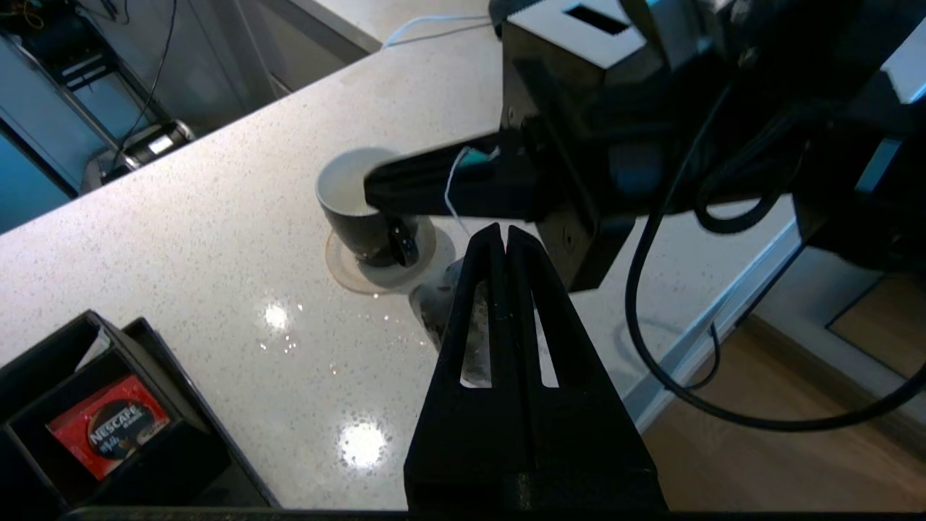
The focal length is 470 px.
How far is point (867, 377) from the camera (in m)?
1.088
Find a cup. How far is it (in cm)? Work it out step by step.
Pixel: (374, 232)
Endpoints: (350, 151), (384, 266)
Apparent size = √((384 - 350)² + (266 - 151)²) = 120 px
Actual size ≈ 11.5 cm
Distance = focal length × actual size / apparent size = 470 × 11.5 / 120 = 45.0 cm
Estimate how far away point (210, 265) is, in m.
0.497
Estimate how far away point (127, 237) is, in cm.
52.5
